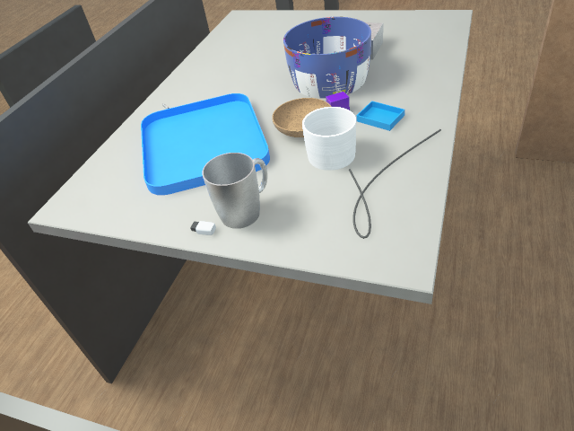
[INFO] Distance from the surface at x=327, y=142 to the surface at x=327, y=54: 27 cm
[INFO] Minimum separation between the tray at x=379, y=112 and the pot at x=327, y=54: 7 cm
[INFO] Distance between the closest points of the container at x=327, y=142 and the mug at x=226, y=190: 11 cm
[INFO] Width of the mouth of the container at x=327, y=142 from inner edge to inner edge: 10 cm
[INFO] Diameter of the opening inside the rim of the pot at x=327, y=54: 20 cm
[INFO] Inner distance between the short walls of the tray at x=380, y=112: 8 cm
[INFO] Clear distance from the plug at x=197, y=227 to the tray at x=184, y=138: 11 cm
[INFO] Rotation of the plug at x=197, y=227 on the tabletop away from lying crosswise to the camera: 16 deg
